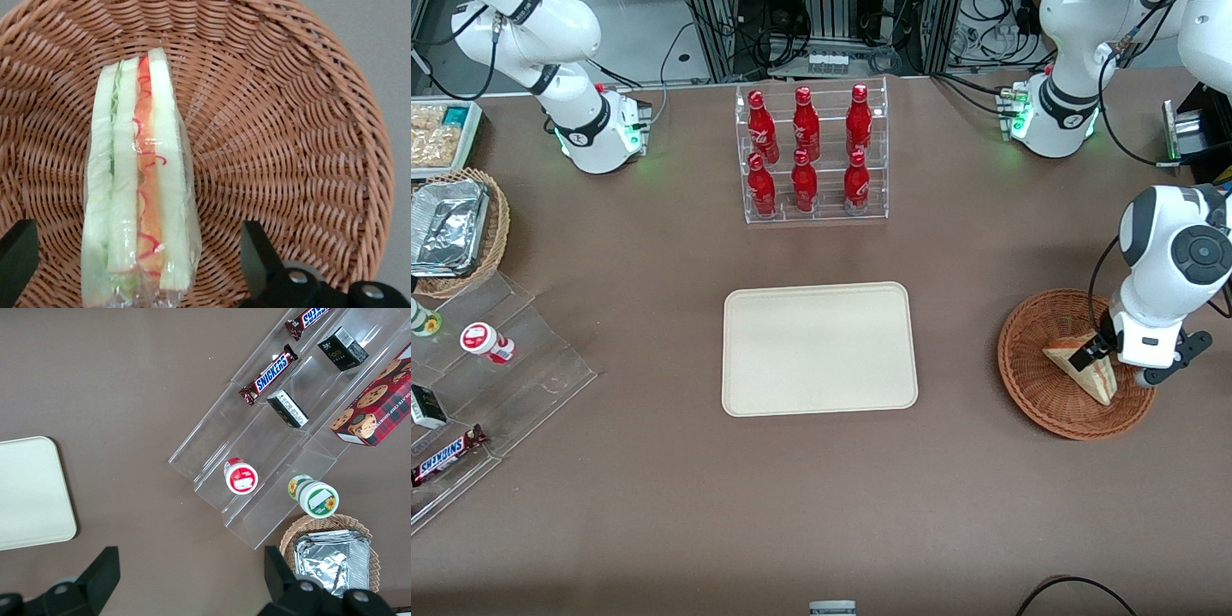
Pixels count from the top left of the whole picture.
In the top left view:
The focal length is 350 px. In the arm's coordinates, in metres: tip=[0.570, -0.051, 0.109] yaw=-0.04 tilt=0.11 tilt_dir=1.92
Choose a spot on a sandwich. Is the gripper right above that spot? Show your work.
Sandwich: at (138, 191)
Spot straight below the gripper: (141, 226)
Error right in the picture ≈ -0.002 m
Error up in the picture ≈ 0.016 m
Picture right, in the arm's axes = (cos(yaw), sin(yaw)) = (cos(-0.04), sin(-0.04)) = (0.999, -0.040)
Picture up, in the arm's axes = (-sin(yaw), cos(yaw)) = (0.040, 0.999)
Move = error right × picture right + error up × picture up = -0.002 × (0.999, -0.040) + 0.016 × (0.040, 0.999) = (-0.001, 0.016) m
Target = tip + move = (0.570, -0.051) + (-0.001, 0.016) = (0.569, -0.035) m
Length of the move = √((-0.001)² + 0.016²) = 0.016 m
Lined up (within 0.02 m)? 0.016 < 0.02, so yes
